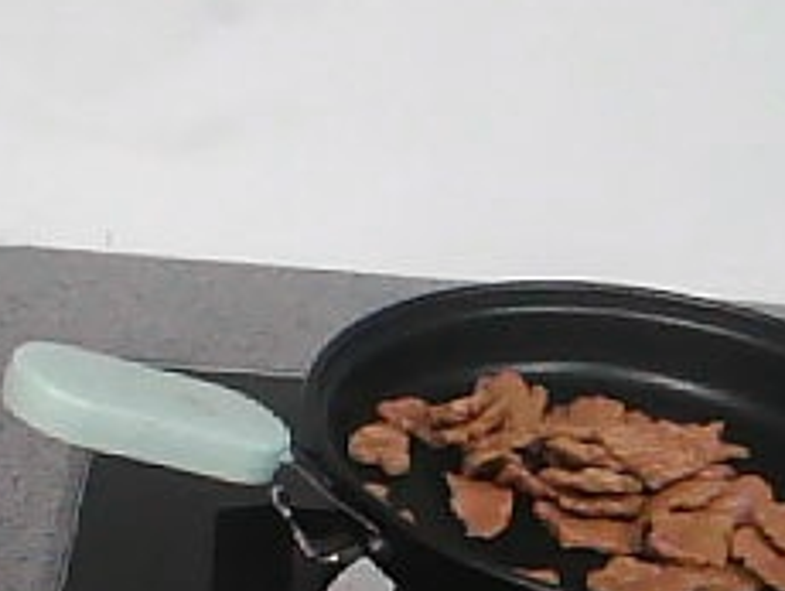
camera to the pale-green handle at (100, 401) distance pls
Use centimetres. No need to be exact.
about 34 cm

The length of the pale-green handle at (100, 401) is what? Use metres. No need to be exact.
about 0.06 m

